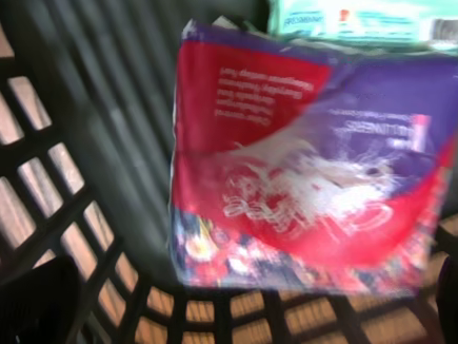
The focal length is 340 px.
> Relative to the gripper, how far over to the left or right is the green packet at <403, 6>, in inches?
right by 2.9in
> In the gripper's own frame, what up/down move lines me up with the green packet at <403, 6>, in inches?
up by 2.5in
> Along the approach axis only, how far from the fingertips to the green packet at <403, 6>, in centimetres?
10.5cm
